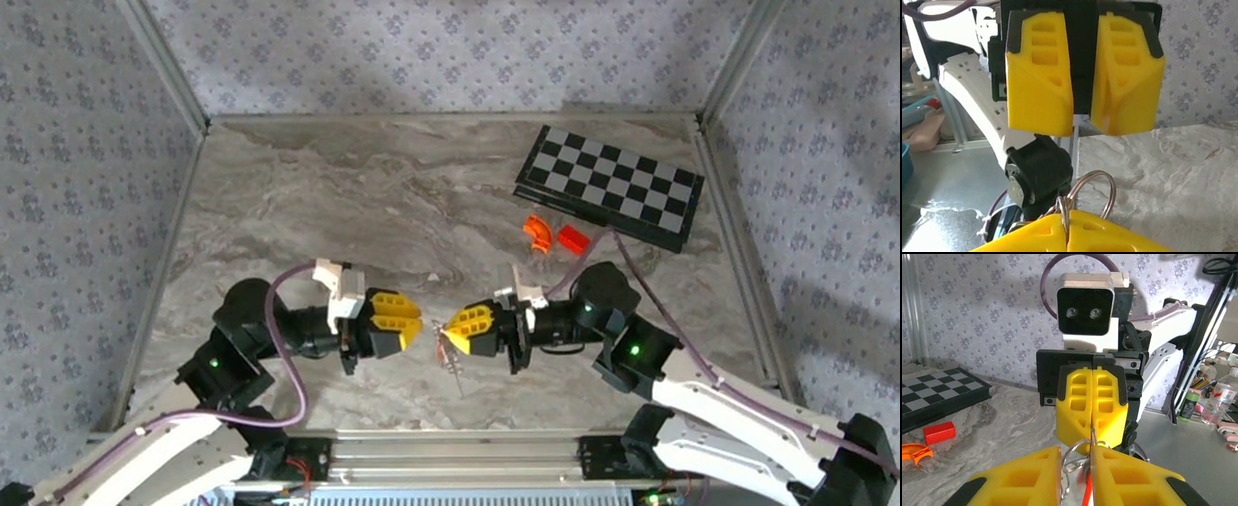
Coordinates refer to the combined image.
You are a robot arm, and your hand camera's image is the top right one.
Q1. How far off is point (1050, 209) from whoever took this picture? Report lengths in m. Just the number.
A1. 0.442

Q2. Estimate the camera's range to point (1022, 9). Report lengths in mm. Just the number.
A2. 159

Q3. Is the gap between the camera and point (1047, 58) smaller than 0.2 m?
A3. yes

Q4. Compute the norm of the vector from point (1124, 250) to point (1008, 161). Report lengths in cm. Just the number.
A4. 36.5

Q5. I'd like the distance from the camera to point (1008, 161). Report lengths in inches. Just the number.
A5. 16.7

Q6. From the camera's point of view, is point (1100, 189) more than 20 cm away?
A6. yes

